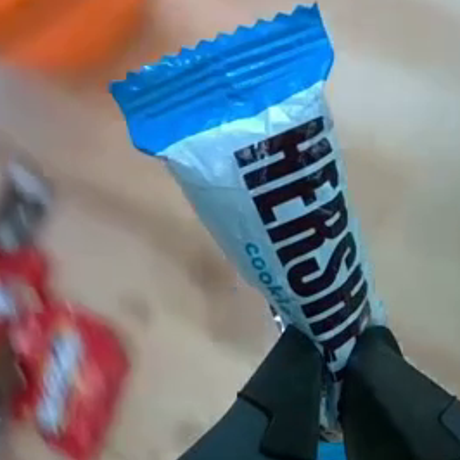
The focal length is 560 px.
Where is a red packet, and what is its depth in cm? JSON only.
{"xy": [68, 345], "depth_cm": 32.4}
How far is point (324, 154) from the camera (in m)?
0.09
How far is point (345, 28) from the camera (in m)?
0.30
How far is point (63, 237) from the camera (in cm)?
33.7
